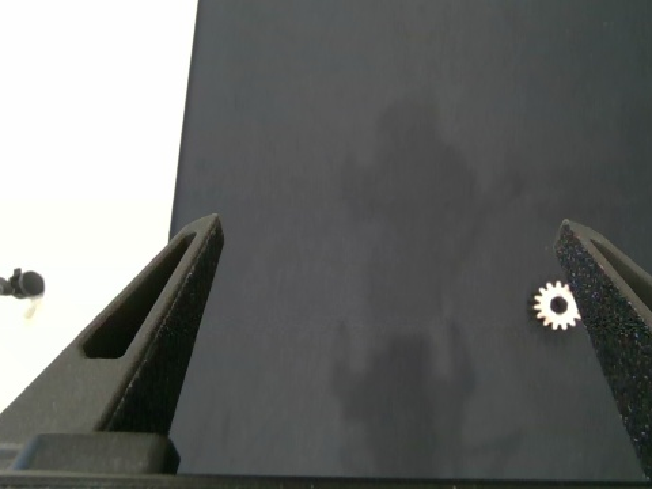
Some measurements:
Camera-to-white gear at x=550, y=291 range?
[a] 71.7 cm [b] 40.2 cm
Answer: b
